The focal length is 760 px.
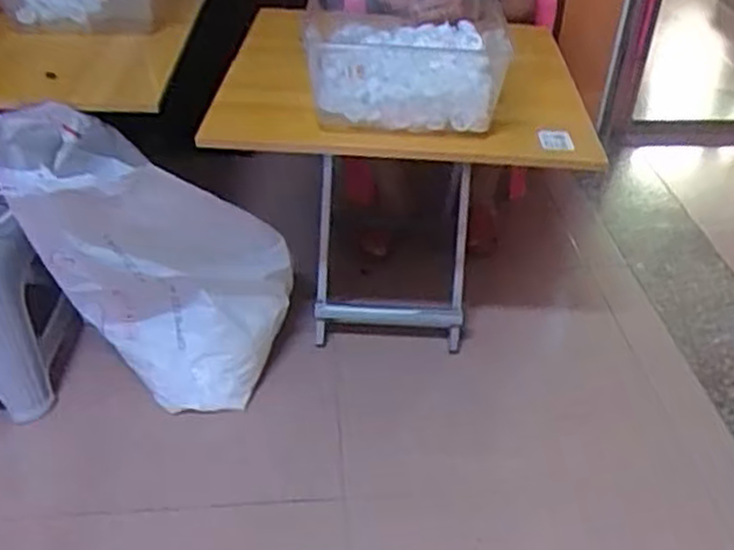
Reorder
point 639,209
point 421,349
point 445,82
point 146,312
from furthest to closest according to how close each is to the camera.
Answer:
point 639,209, point 421,349, point 146,312, point 445,82

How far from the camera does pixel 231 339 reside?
4.264 feet

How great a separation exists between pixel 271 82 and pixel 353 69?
0.567 ft

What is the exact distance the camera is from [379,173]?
62.24 inches

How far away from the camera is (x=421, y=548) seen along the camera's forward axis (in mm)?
1146

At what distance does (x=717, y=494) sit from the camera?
1167 millimetres

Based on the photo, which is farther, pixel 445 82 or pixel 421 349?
pixel 421 349

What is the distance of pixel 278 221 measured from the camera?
1.45 meters

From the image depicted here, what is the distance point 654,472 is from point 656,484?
0.070 feet

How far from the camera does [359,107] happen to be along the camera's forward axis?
112.6 centimetres

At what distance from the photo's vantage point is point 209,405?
131.5cm

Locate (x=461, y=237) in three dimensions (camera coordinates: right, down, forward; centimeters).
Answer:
(18.5, -7.4, 147.6)

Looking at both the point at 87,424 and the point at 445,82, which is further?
the point at 87,424

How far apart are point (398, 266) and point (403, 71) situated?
59.3 centimetres

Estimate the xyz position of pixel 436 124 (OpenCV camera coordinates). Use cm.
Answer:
(10.2, -22.2, 111.9)

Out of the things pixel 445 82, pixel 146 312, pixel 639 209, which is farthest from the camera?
pixel 639 209

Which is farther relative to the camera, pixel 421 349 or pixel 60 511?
pixel 421 349

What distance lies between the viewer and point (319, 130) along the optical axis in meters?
1.11

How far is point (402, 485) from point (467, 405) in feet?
0.60

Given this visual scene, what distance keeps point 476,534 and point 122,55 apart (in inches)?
37.45

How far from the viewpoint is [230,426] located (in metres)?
1.29

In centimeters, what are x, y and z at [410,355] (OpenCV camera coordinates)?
(8.7, 16.0, 150.9)

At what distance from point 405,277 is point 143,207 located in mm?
716
